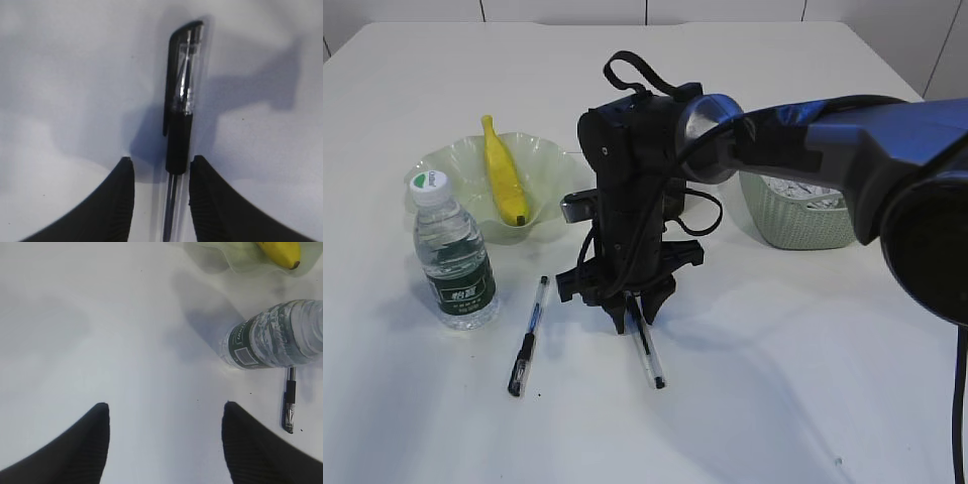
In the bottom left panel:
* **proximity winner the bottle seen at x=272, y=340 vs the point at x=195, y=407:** bottle seen at x=272, y=340
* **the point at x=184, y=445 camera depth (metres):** 0.308
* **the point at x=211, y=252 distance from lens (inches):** 13.3
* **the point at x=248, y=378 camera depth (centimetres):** 32.9
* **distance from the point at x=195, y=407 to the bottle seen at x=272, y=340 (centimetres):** 13.5
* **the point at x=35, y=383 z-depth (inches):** 11.5
